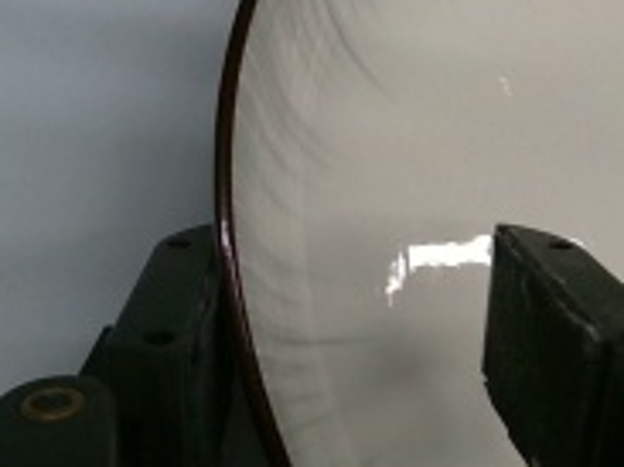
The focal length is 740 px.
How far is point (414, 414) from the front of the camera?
110 mm

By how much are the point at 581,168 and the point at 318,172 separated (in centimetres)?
6.0

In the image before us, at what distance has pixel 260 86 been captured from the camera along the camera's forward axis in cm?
9.8

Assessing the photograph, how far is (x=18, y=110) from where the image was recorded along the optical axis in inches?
4.51

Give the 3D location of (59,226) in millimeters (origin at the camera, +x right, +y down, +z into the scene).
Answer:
(-37, -1, 110)

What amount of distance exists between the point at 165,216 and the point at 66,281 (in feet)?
0.060

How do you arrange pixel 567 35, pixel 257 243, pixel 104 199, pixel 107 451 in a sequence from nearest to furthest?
pixel 107 451 → pixel 257 243 → pixel 104 199 → pixel 567 35

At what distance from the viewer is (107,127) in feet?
0.390

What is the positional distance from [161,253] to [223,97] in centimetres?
2.0

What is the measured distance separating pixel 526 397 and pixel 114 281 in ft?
0.201

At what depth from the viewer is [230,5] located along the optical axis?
136 millimetres

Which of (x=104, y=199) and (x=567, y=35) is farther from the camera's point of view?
(x=567, y=35)

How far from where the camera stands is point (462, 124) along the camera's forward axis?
13.5 centimetres

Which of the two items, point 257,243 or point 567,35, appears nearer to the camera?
point 257,243

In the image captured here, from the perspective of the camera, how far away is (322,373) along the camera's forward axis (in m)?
0.104

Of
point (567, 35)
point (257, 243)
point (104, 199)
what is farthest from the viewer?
point (567, 35)

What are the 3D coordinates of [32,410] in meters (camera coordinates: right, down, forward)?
(-0.026, 0.017, 0.068)

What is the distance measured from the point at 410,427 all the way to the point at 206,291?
43 mm

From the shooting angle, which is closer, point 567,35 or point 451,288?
point 451,288

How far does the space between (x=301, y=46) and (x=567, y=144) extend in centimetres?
6.2

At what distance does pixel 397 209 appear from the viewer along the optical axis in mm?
122

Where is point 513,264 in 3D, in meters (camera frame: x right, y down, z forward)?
(0.025, 0.004, 0.091)

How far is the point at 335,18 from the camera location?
12.0cm
